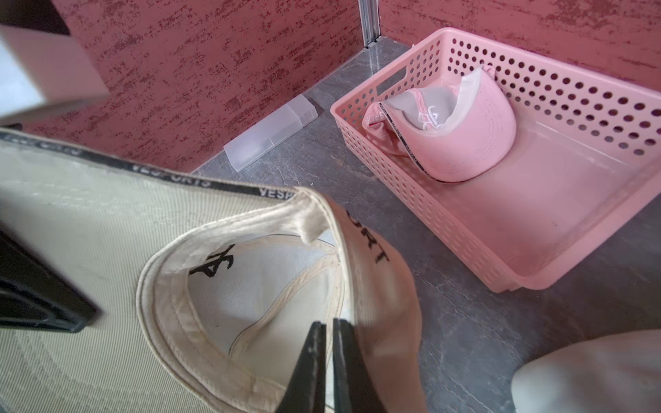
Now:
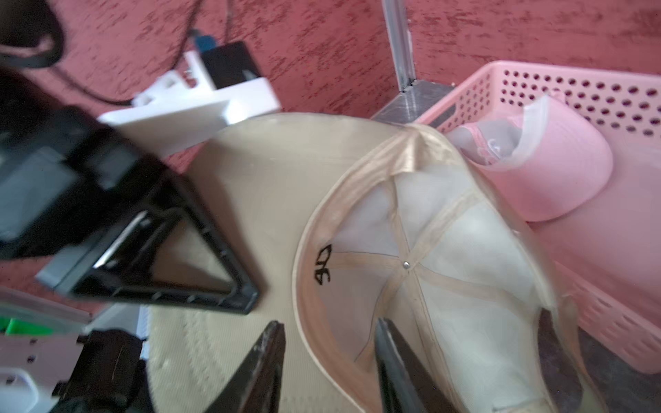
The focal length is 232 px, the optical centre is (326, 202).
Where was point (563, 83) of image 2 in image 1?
[496, 59]
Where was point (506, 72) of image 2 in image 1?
[454, 41]
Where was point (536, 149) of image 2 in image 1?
[464, 119]
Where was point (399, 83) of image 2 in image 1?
[364, 38]
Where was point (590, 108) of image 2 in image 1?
[512, 85]
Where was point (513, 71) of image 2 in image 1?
[459, 40]
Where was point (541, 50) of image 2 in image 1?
[487, 22]
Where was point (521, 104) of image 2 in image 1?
[462, 74]
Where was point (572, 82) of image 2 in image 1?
[502, 58]
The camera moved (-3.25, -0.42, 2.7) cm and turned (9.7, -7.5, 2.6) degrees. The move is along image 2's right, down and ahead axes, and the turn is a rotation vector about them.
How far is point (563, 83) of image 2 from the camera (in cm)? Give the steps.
Match in image 1: (496, 59)
Lens distortion: small, but non-square pixels can throw off triangulation
Depth ≈ 32.4 cm
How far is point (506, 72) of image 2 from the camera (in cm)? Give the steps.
Match in image 1: (454, 41)
Lens distortion: small, but non-square pixels can throw off triangulation
Depth ≈ 38.5 cm
